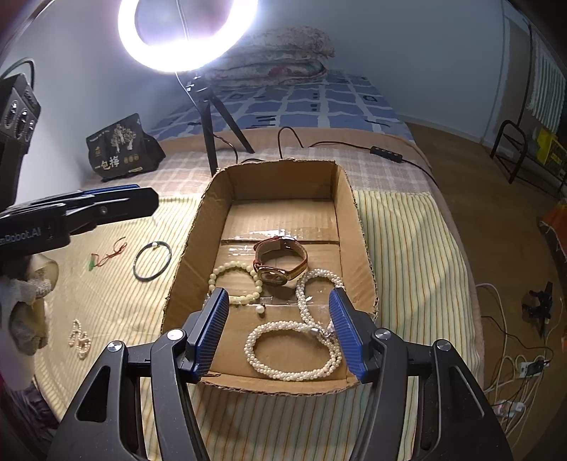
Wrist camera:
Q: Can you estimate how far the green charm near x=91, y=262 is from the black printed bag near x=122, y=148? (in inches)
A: Roughly 11.7 in.
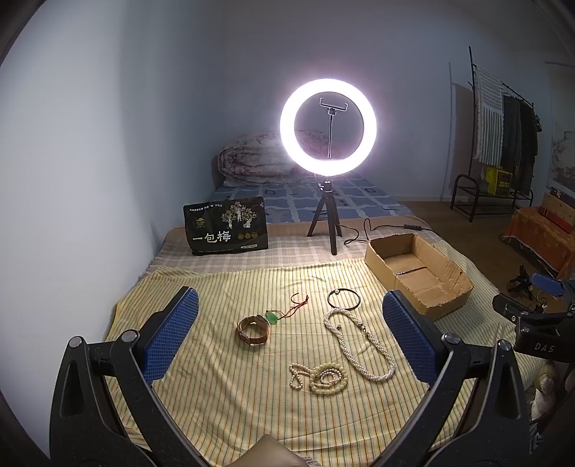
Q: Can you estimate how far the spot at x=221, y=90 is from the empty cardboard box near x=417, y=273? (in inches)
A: Roughly 67.3 in.
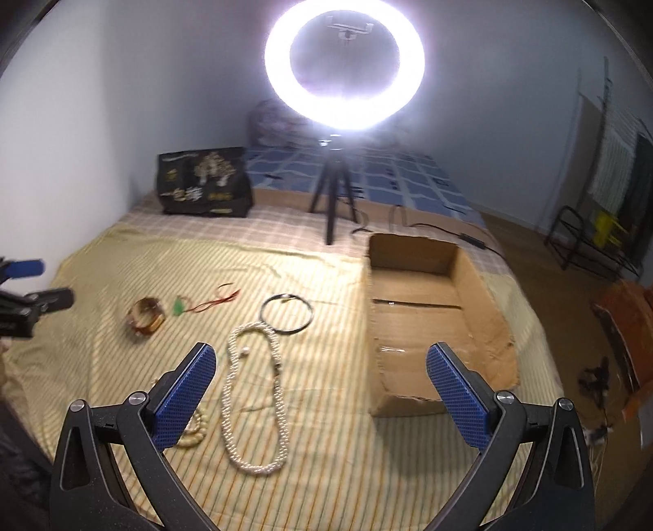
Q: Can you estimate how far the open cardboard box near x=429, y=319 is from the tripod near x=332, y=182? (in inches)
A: Roughly 11.4 in.
